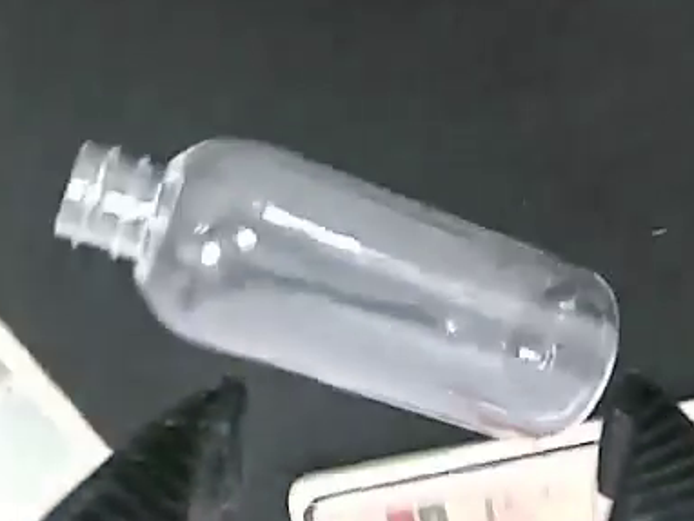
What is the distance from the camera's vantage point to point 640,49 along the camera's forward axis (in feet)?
0.563

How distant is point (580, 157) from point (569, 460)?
0.302 ft

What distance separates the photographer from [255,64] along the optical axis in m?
0.163

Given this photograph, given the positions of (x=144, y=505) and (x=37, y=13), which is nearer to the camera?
(x=144, y=505)

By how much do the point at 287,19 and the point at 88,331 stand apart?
9.2 centimetres

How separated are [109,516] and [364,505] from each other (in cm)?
15.0

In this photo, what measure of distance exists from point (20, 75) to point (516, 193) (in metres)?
0.108

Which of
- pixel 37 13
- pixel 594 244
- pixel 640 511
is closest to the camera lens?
pixel 640 511

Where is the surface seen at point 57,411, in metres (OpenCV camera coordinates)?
(-0.077, 0.040, 0.216)

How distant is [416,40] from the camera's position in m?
0.165

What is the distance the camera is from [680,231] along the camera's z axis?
0.202 meters

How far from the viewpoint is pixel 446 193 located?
0.187 meters

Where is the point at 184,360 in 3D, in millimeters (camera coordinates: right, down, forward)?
(-42, 26, 211)

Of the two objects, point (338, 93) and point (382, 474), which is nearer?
point (338, 93)

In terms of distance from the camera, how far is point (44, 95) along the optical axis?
16.1 centimetres

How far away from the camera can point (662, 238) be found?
203mm

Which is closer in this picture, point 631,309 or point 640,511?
point 640,511

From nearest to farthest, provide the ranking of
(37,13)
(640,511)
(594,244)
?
(640,511) → (37,13) → (594,244)

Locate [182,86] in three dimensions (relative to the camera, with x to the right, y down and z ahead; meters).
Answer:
(-0.033, -0.035, 0.164)

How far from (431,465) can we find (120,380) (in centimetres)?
9.0

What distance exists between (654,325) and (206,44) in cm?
13.8

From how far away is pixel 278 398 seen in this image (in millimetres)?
222

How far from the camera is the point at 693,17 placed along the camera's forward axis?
0.552 feet
